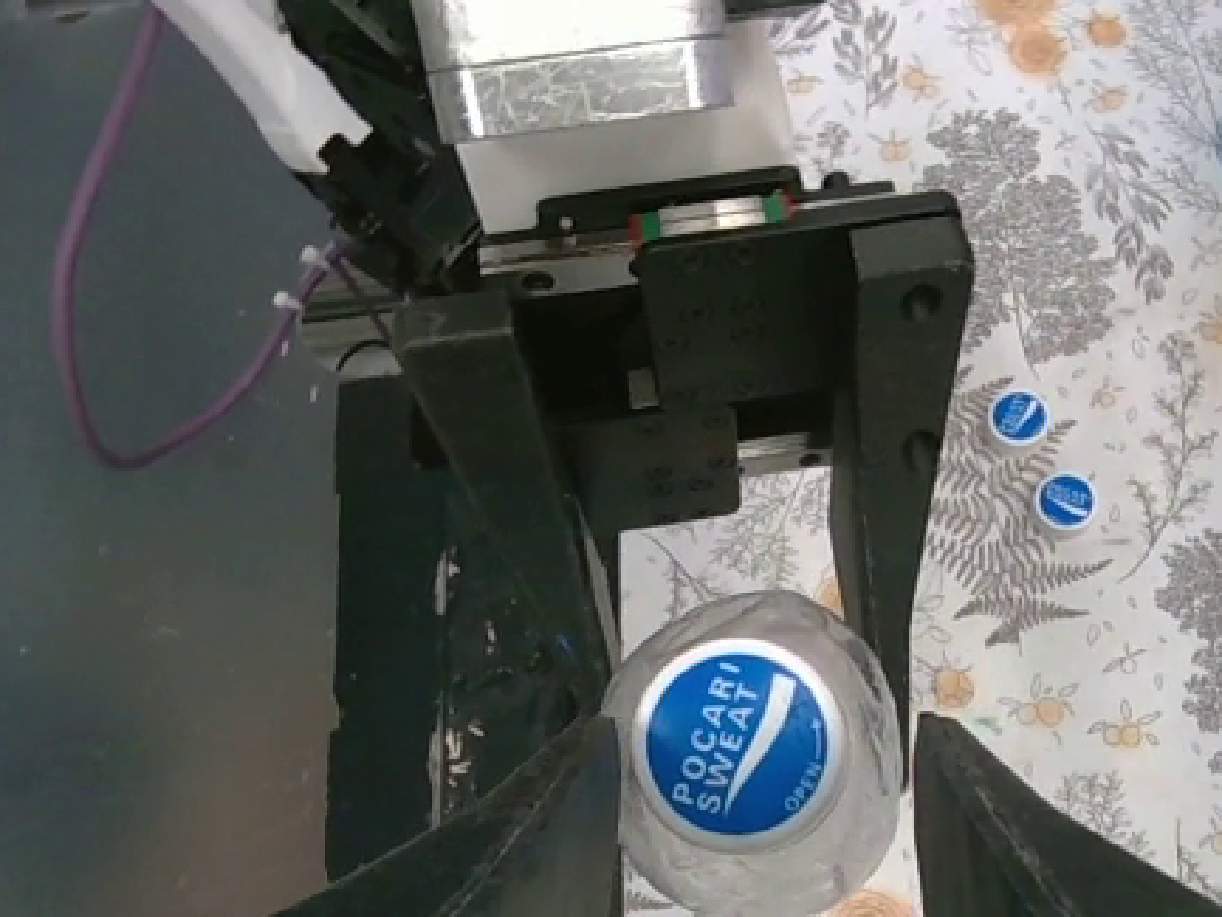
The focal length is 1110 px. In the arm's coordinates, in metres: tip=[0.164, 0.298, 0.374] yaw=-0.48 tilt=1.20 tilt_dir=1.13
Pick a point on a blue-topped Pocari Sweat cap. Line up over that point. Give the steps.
Blue-topped Pocari Sweat cap: pixel (737, 737)
Where the gripper would land: (766, 739)
Error right in the picture ≈ -0.004 m
Error up in the picture ≈ 0.000 m
Picture right, in the arm's axes = (cos(yaw), sin(yaw)) = (cos(-0.48), sin(-0.48)) = (0.887, -0.462)
Picture up, in the arm's axes = (-sin(yaw), cos(yaw)) = (0.462, 0.887)
Move = error right × picture right + error up × picture up = -0.004 × (0.887, -0.462) + 0.000 × (0.462, 0.887) = (-0.004, 0.002) m
Goal = tip + move = (0.164, 0.298) + (-0.004, 0.002) = (0.160, 0.300) m
Length of the move = √((-0.004)² + 0.002²) = 0.004 m
Lined up before moving (within 0.02 m)? 0.004 < 0.02, so yes
